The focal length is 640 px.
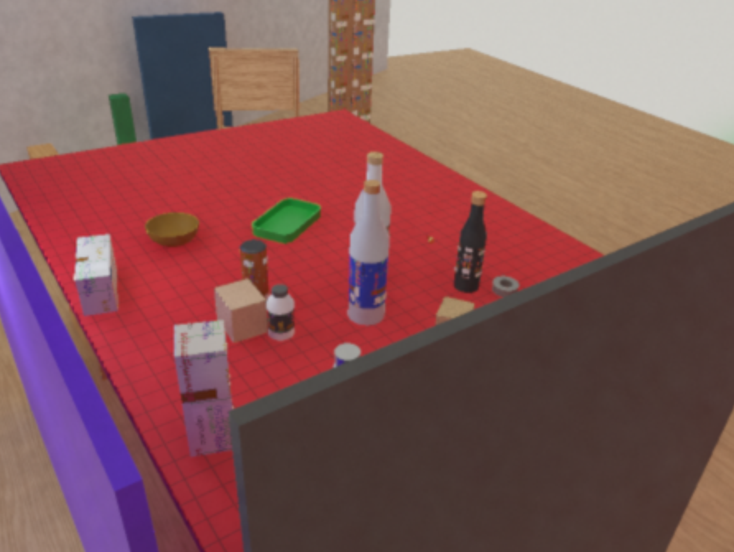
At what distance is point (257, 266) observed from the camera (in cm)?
131.3

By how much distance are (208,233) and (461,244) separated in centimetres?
64.0

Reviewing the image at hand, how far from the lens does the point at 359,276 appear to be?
4.147 feet

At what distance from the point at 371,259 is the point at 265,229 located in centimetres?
44.1

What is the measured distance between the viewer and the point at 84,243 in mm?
1385

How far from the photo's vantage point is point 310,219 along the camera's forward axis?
1.657m

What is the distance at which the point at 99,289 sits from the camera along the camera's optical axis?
51.09 inches

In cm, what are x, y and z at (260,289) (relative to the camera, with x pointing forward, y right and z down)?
(134.6, -21.7, 2.7)

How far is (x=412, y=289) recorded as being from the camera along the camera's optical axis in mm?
1441

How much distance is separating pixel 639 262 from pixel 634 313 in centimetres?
9.7

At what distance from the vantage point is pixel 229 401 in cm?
98.2

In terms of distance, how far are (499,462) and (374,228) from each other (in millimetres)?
535

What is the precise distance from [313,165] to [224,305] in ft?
2.800

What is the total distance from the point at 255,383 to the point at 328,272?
39.0cm

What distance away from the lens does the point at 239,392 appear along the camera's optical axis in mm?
1147

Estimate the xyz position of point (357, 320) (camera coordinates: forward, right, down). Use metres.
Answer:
(1.323, -0.018, 0.091)

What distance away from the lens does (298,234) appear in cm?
161.7

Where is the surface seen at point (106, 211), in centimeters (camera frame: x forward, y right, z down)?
(168.8, -65.9, -16.3)
